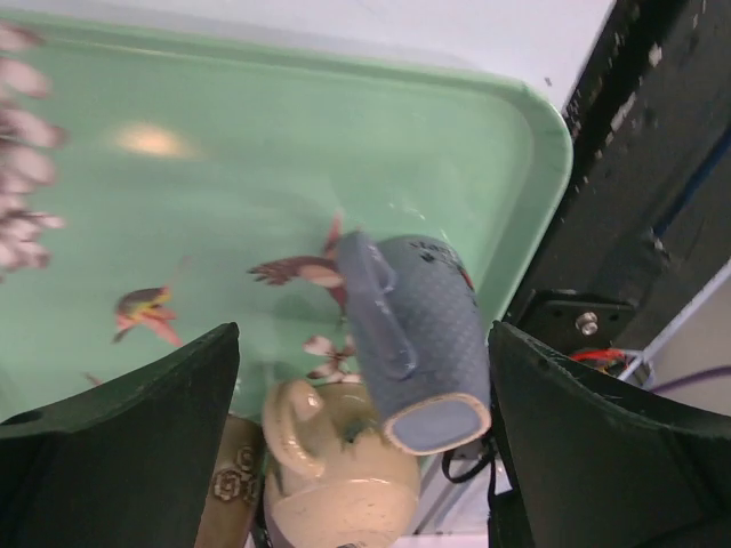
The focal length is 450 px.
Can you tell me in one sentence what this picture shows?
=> A gripper's two dark fingers reach over a green tray decorated with birds and flowers, where a grey-blue mug lies tipped beside a cream-coloured vessel with a handle.
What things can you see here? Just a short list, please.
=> Grey-blue mug, cream vessel, patterned green tray, brown object, gripper fingers, cables
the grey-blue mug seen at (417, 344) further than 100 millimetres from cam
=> yes
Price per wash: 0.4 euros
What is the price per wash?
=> The price per wash is 0.4 euros.
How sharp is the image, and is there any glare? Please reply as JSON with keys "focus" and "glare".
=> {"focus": "somewhat soft and blurry", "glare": "a small bright reflection on the green surface"}
